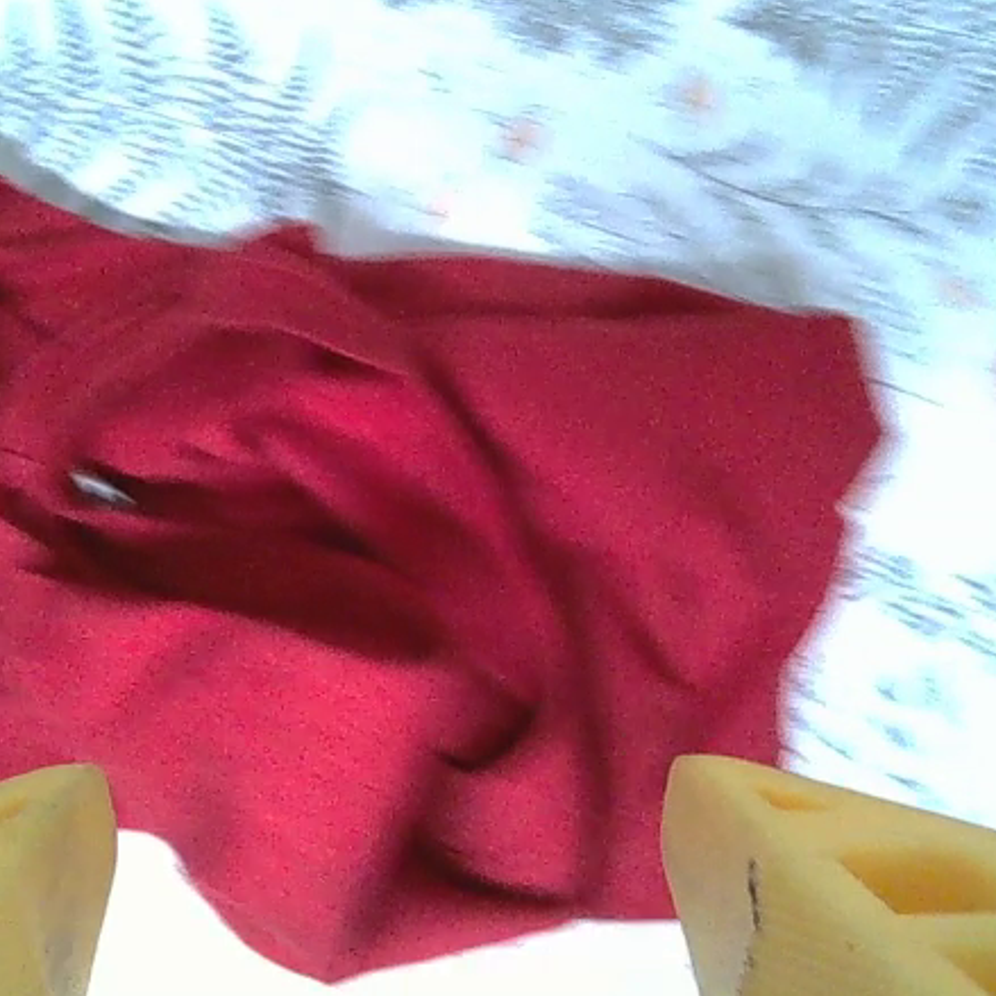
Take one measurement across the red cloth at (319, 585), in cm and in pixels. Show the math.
Actual size ~ 20.1 cm
Edge pixels: (259, 949), (372, 264)
Apparent size = sqrt((372 - 259)**2 + (949 - 264)**2) = 694 px
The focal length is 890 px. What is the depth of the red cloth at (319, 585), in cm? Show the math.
Distance = focal length * actual size / apparent size = 890 * 20.1 / 694 = 25.8 cm
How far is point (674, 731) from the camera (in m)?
0.24
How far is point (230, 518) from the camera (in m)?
0.26
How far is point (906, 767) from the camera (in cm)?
28.7
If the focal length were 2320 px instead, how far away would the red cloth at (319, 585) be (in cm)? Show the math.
Distance = focal length * actual size / apparent size = 2320 * 20.1 / 694 = 67.2 cm
